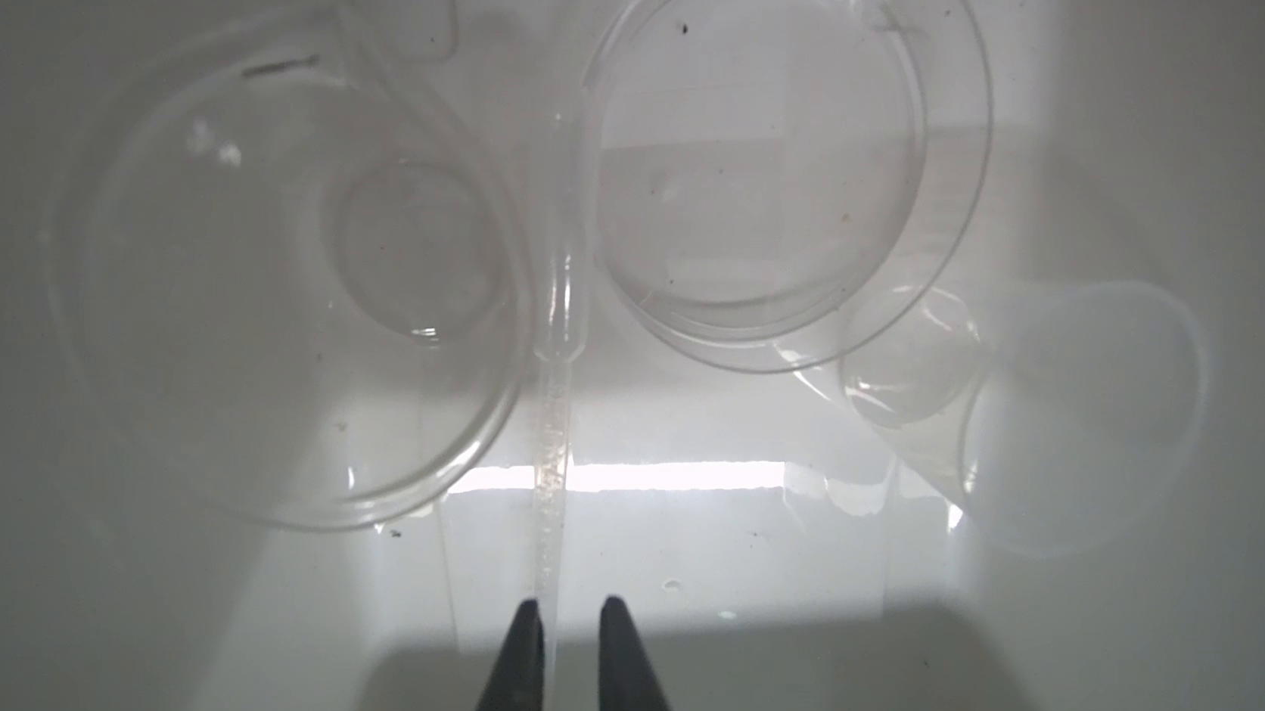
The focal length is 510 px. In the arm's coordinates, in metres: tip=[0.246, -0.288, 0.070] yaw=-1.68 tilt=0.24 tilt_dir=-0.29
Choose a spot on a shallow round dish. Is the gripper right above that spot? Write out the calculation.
Shallow round dish: pixel (787, 69)
Spot straight below the gripper: (555, 480)
Error right in the image ≈ 0.057 m
Error up in the image ≈ 0.103 m
Image right, in the arm's axes = (cos(yaw), sin(yaw)) = (cos(-1.68), sin(-1.68)) = (-0.109, -0.994)
Image up, in the arm's axes = (-sin(yaw), cos(yaw)) = (0.994, -0.109)
Move = error right × image right + error up × image up = 0.057 × (-0.109, -0.994) + 0.103 × (0.994, -0.109) = (0.096, -0.068) m
Target = tip + move = (0.246, -0.288) + (0.096, -0.068) = (0.342, -0.356) m
Distance to move = √(0.096² + (-0.068)²) = 0.118 m
Lined up (within 0.02 m)? 0.118 ≥ 0.02, so no
